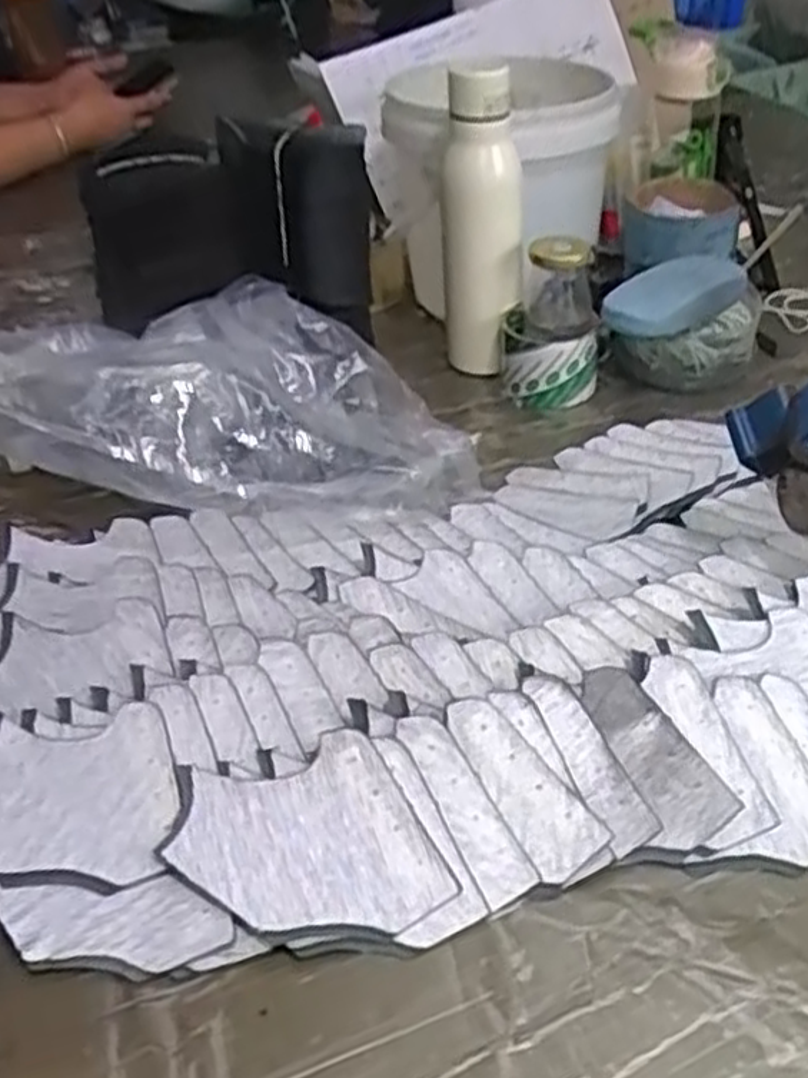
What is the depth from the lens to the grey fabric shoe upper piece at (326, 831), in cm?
47.1
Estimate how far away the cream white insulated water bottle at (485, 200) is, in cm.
81.4
